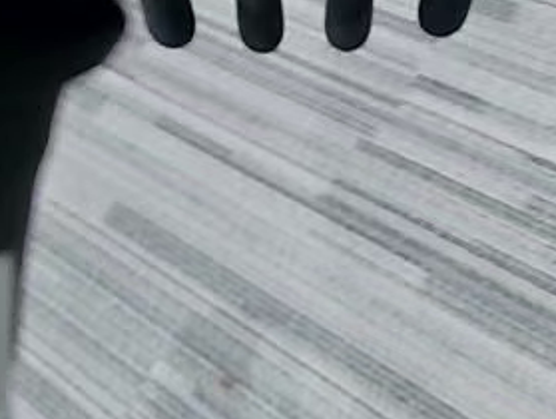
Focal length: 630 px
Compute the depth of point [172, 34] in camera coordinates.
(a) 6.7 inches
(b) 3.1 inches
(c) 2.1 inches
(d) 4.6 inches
(a)
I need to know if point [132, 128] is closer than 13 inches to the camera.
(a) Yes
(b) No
(b)
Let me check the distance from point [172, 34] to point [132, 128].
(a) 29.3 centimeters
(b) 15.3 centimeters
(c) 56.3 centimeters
(c)
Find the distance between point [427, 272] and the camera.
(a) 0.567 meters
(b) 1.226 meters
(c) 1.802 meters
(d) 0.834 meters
(a)
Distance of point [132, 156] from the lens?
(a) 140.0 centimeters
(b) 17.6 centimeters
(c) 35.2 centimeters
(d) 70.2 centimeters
(d)
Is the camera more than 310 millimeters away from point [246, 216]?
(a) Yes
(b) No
(a)
